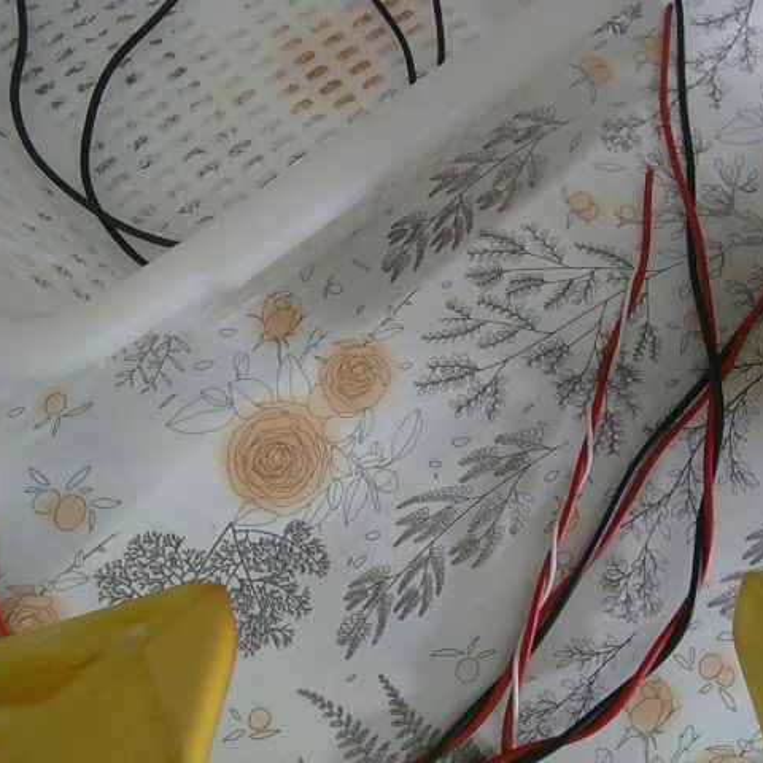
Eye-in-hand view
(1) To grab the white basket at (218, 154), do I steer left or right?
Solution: left
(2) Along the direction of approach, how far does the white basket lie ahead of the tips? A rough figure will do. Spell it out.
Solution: two hundred two millimetres
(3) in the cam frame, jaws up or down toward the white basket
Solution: up
